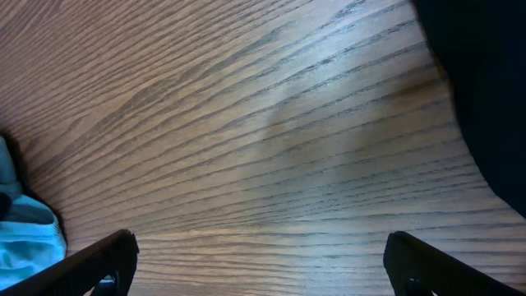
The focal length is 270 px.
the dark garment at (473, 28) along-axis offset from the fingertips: 50 mm
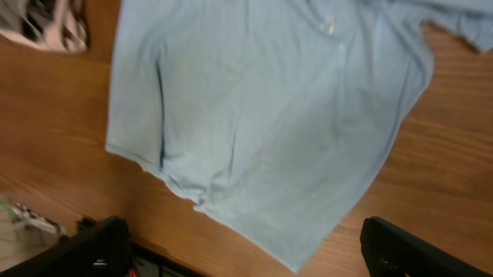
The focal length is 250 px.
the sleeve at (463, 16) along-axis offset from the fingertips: 223 mm
